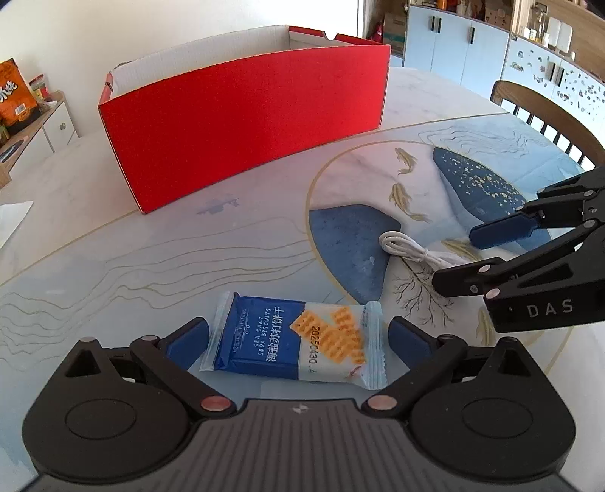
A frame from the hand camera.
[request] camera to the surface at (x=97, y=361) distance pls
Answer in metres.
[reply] 0.069 metres
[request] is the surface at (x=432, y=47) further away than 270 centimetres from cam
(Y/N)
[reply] N
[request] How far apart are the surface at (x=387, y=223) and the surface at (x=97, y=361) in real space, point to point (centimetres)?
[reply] 20.1 centimetres
